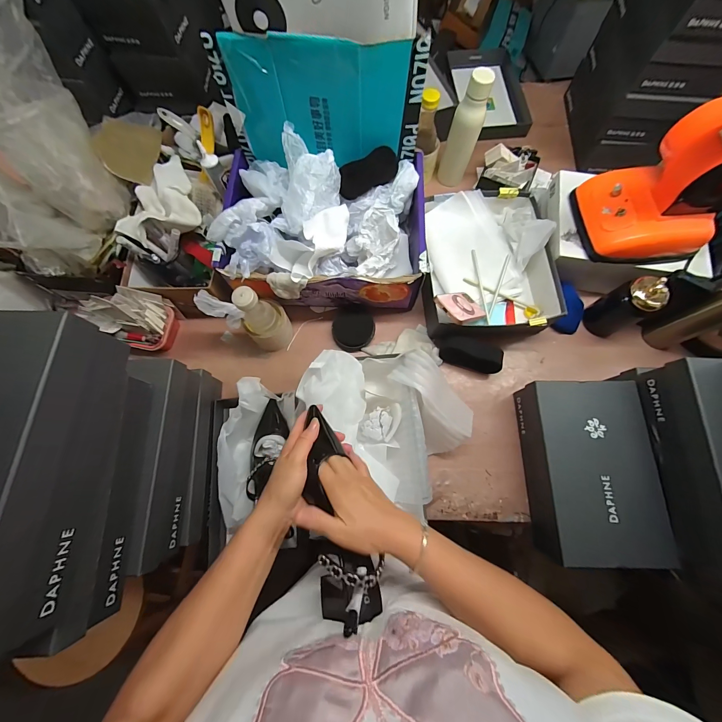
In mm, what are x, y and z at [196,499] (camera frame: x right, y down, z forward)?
(-283, 239, 541)

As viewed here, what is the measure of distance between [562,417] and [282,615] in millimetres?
525

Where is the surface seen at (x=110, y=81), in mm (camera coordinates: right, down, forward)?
(-593, -663, 746)

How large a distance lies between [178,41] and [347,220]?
59.4 centimetres

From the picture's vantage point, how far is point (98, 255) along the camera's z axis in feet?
2.202

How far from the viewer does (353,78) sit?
0.519 metres

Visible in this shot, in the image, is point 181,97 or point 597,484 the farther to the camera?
point 181,97

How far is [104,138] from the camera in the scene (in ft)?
2.206

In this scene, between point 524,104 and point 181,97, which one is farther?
point 524,104

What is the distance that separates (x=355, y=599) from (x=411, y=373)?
344 mm

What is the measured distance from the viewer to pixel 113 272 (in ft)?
2.038

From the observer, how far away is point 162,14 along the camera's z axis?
63.8 cm

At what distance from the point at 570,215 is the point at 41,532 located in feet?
3.062

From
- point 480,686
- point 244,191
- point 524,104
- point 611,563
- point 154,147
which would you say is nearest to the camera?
point 480,686

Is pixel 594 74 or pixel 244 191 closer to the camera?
pixel 244 191

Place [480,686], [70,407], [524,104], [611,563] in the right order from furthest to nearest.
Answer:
1. [524,104]
2. [611,563]
3. [70,407]
4. [480,686]

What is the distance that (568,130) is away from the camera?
2.778 feet

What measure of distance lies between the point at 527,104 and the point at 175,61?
0.899 meters

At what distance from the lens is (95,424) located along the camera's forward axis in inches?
13.61

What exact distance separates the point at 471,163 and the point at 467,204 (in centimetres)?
23.9

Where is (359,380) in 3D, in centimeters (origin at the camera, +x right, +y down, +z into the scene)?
(-0.2, 3.7, 58.9)

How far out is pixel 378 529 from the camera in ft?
1.126

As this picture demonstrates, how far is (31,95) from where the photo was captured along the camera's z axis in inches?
21.73
